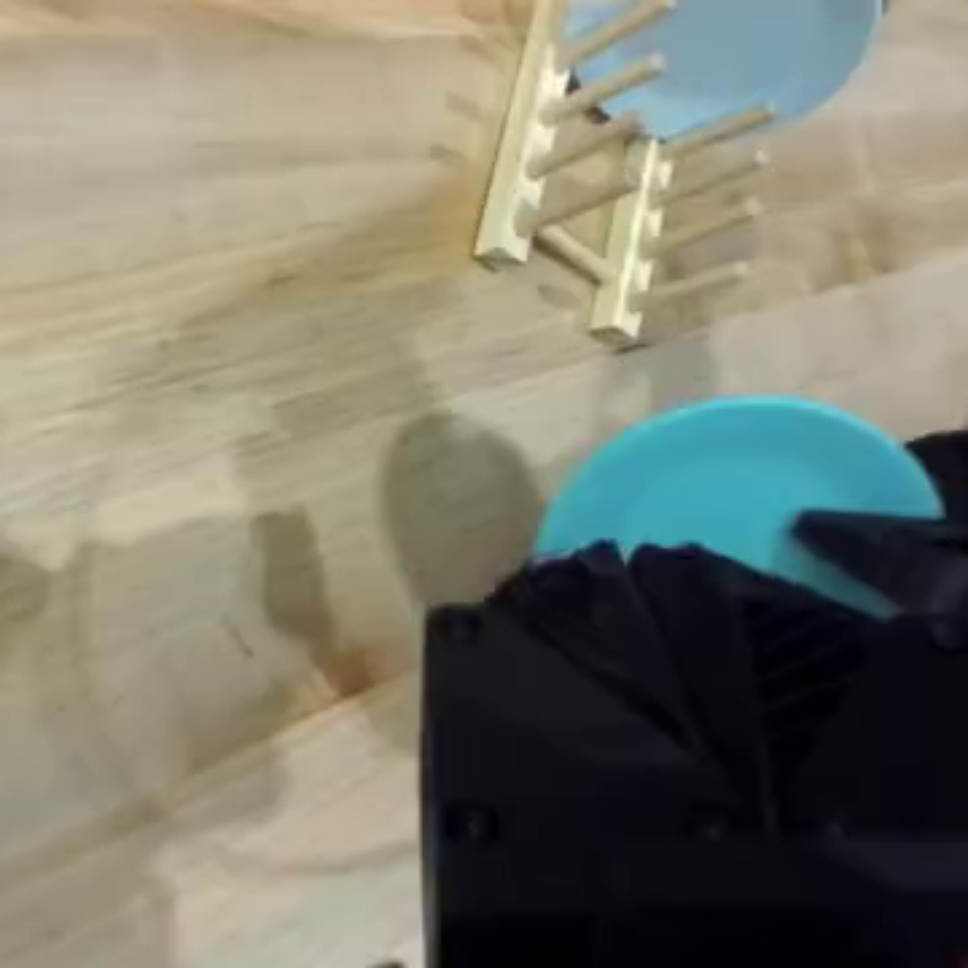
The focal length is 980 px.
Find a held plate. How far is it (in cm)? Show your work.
Location: (730, 485)
Edge pixels: (578, 464), (902, 515)
Size in pixels = √((902 - 578)² + (515 - 464)²) = 328 px
True size ≈ 8.8 cm
Distance = focal length · true size / size in pixels = 980 · 8.8 / 328 = 26.3 cm
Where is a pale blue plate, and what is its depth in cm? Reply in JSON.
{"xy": [748, 55], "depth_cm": 38.5}
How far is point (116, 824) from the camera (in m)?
0.295
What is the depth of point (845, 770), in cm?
13.6
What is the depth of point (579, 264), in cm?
41.2
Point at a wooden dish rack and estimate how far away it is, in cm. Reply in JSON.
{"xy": [630, 254], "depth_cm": 41.7}
